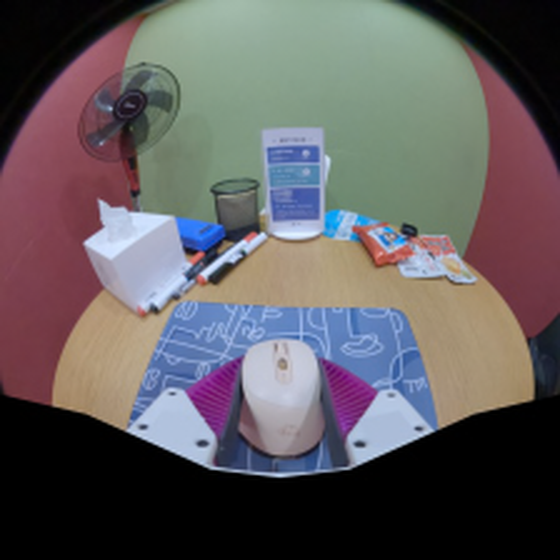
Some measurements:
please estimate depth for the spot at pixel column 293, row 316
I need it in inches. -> 10.1 in
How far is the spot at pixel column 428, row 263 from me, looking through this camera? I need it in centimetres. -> 33.3 cm
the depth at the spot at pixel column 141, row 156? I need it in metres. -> 0.964 m
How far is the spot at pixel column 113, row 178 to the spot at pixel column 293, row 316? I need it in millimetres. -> 1398 mm
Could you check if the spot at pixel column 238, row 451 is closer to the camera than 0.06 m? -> no
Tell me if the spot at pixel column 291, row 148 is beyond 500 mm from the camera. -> no
